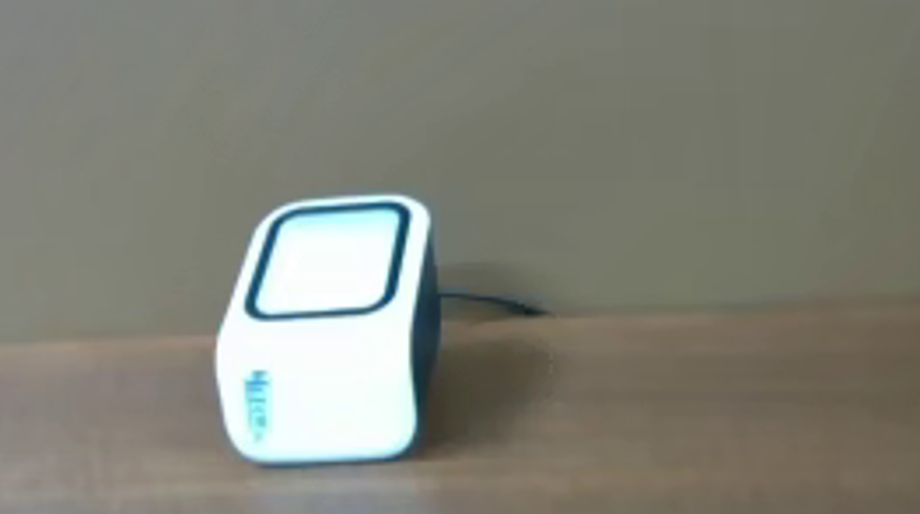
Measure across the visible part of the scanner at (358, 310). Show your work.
Actual span: about 13.8 cm
Edge pixels: (231, 445), (433, 232)
Span in the image = sqrt((433 - 231)^2 + (445 - 232)^2) = 294 px
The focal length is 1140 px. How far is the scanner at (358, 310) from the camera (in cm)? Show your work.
Distance = focal length * actual span / span in the image = 1140 * 13.8 / 294 = 53.5 cm
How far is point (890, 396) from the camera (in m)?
0.524
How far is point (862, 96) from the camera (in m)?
0.573
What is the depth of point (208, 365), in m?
0.630
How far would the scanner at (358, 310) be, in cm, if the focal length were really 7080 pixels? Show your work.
Distance = focal length * actual span / span in the image = 7080 * 13.8 / 294 = 332.3 cm
